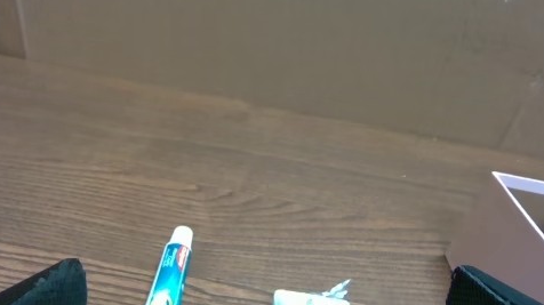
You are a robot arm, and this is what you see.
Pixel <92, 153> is 0.0 in above the table.
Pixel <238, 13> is 5.4 in above the table.
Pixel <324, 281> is 0.0 in above the table.
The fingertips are 6.7 in off the table.
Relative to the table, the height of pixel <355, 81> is 2.7 in.
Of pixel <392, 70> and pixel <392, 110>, pixel <392, 110> is lower.
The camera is 9.7 in above the table.
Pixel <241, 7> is 5.8 in above the table.
